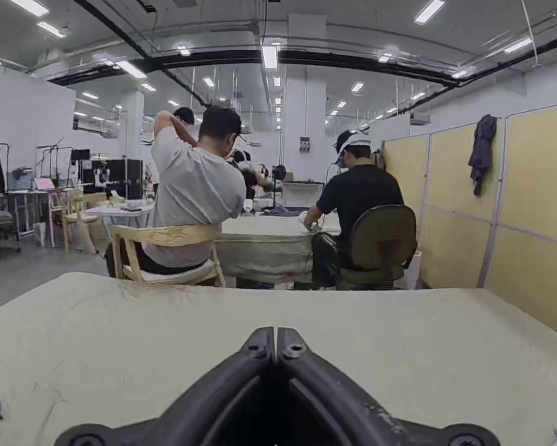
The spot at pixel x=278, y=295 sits 106 centimetres from the camera.
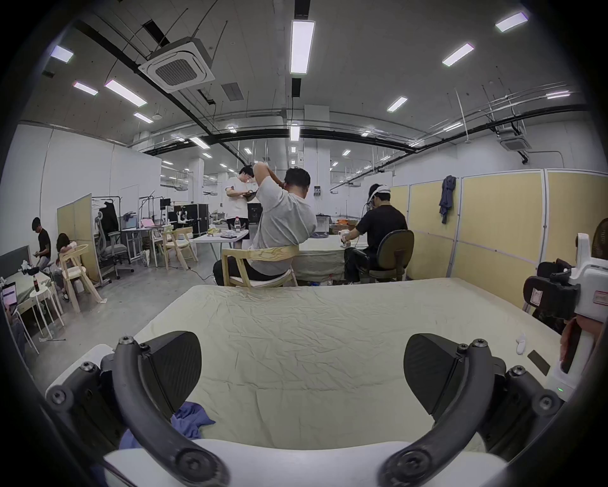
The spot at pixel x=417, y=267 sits 210 centimetres from the camera.
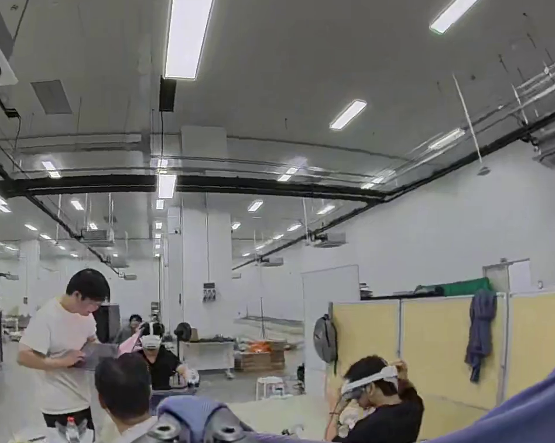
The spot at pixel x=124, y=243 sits 703 centimetres from the camera.
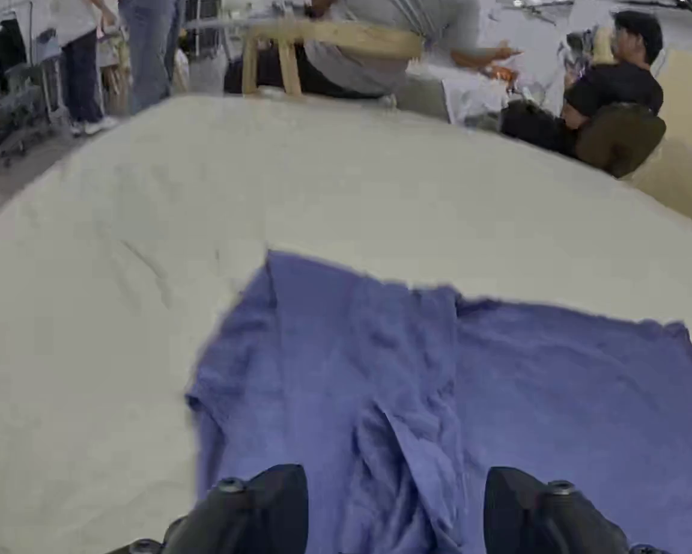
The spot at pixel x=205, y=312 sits 28 centimetres from the camera.
